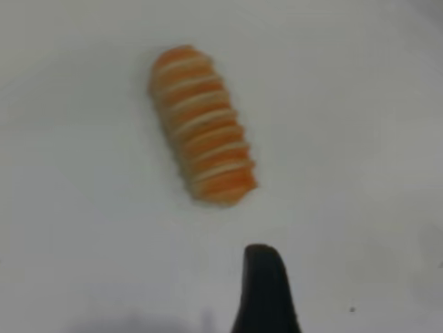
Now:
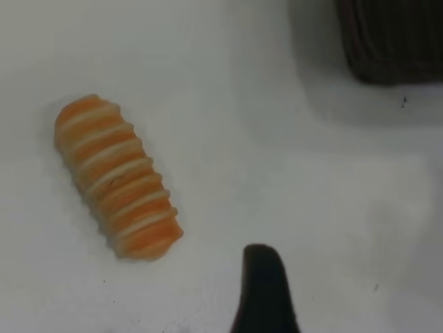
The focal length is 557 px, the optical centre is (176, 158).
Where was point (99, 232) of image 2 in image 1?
[179, 174]
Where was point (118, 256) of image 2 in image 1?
[193, 198]
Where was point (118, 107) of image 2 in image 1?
[210, 59]
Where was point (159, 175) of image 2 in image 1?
[242, 128]
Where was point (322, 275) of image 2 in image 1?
[391, 247]
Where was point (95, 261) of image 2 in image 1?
[171, 200]
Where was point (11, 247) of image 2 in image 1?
[97, 177]
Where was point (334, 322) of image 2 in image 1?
[396, 292]
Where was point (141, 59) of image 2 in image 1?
[238, 17]
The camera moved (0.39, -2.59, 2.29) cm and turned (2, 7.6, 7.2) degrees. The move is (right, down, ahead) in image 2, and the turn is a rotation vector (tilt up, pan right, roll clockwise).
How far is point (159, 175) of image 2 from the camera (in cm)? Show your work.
In image 1: (242, 128)
Lens distortion: small
With the camera's turn undone = (242, 128) rotated by (-2, -7.6, -7.2) degrees = (165, 144)
Parallax in y = 144 - 175 = -31 px
Pixels from centre = 144 - 158 = -14 px
Depth = (focal length * move down - pixels from centre * move ahead) / parallax = (557 * (-2.59) - (-14) * 2.29) / (-31) = (-1442.63 - (-32.06)) / (-31) = -1410.57 / (-31) = 45.5 cm
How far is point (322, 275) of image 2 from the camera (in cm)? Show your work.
In image 1: (391, 247)
Lens distortion: small
With the camera's turn undone = (391, 247) rotated by (-2, -7.6, -7.2) degrees = (321, 241)
Parallax in y = 241 - 275 = -34 px
Pixels from centre = 241 - 158 = 83 px
Depth = (focal length * move down - pixels from centre * move ahead) / parallax = (557 * (-2.59) - 83 * 2.29) / (-34) = (-1442.63 - 190.07) / (-34) = -1632.7 / (-34) = 48.0 cm
